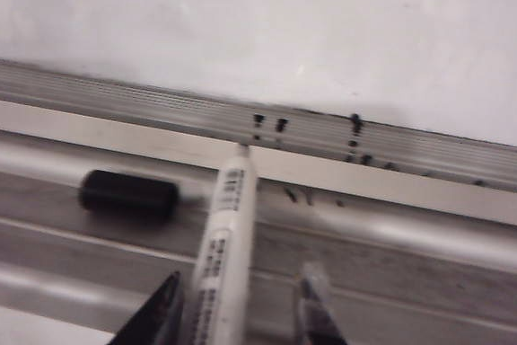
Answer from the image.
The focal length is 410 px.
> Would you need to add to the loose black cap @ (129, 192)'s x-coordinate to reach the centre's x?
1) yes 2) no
1)
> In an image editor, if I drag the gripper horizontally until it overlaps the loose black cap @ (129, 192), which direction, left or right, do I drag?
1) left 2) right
1)
